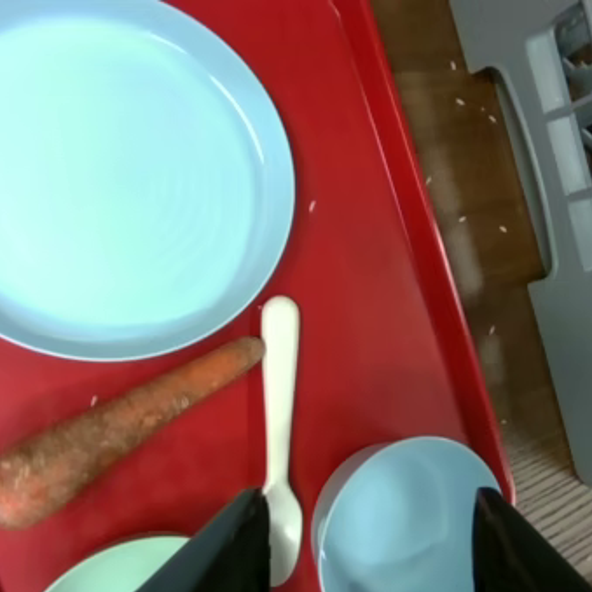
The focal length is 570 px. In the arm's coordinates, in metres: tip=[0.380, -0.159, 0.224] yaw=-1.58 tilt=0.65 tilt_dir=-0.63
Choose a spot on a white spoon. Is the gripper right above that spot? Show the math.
White spoon: at (282, 313)
Spot straight below the gripper: (202, 402)
Error right in the picture ≈ 0.045 m
Error up in the picture ≈ 0.048 m
Picture right, in the arm's axes = (cos(yaw), sin(yaw)) = (cos(-1.58), sin(-1.58)) = (-0.009, -1.000)
Picture up, in the arm's axes = (-sin(yaw), cos(yaw)) = (1.000, -0.009)
Move = error right · picture right + error up · picture up = 0.045 · (-0.009, -1.000) + 0.048 · (1.000, -0.009) = (0.048, -0.045) m
New position = tip + move = (0.380, -0.159) + (0.048, -0.045) = (0.428, -0.204) m
Length of the move = √(0.048² + (-0.045)²) = 0.066 m
Lined up (within 0.02 m)? 0.066 ≥ 0.02, so no
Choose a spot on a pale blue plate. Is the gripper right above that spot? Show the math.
Pale blue plate: at (84, 180)
Spot straight below the gripper: (202, 402)
Error right in the picture ≈ -0.059 m
Error up in the picture ≈ 0.112 m
Picture right, in the arm's axes = (cos(yaw), sin(yaw)) = (cos(-1.58), sin(-1.58)) = (-0.009, -1.000)
Picture up, in the arm's axes = (-sin(yaw), cos(yaw)) = (1.000, -0.009)
Move = error right · picture right + error up · picture up = -0.059 · (-0.009, -1.000) + 0.112 · (1.000, -0.009) = (0.113, 0.058) m
New position = tip + move = (0.380, -0.159) + (0.113, 0.058) = (0.493, -0.101) m
Length of the move = √(0.113² + 0.058²) = 0.127 m
Lined up (within 0.02 m)? 0.127 ≥ 0.02, so no
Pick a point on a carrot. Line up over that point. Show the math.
Carrot: at (53, 463)
Spot straight below the gripper: (202, 402)
Error right in the picture ≈ -0.066 m
Error up in the picture ≈ -0.024 m
Picture right, in the arm's axes = (cos(yaw), sin(yaw)) = (cos(-1.58), sin(-1.58)) = (-0.009, -1.000)
Picture up, in the arm's axes = (-sin(yaw), cos(yaw)) = (1.000, -0.009)
Move = error right · picture right + error up · picture up = -0.066 · (-0.009, -1.000) + (-0.024) · (1.000, -0.009) = (-0.023, 0.066) m
New position = tip + move = (0.380, -0.159) + (-0.023, 0.066) = (0.357, -0.093) m
Length of the move = √((-0.023)² + 0.066²) = 0.070 m
Lined up to begin with (within 0.02 m)? 0.070 ≥ 0.02, so no
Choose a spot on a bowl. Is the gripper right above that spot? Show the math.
Bowl: at (395, 505)
Spot straight below the gripper: (202, 402)
Error right in the picture ≈ 0.116 m
Error up in the picture ≈ -0.066 m
Picture right, in the arm's axes = (cos(yaw), sin(yaw)) = (cos(-1.58), sin(-1.58)) = (-0.009, -1.000)
Picture up, in the arm's axes = (-sin(yaw), cos(yaw)) = (1.000, -0.009)
Move = error right · picture right + error up · picture up = 0.116 · (-0.009, -1.000) + (-0.066) · (1.000, -0.009) = (-0.067, -0.115) m
New position = tip + move = (0.380, -0.159) + (-0.067, -0.115) = (0.313, -0.274) m
Length of the move = √((-0.067)² + (-0.115)²) = 0.133 m
Lined up (within 0.02 m)? 0.133 ≥ 0.02, so no
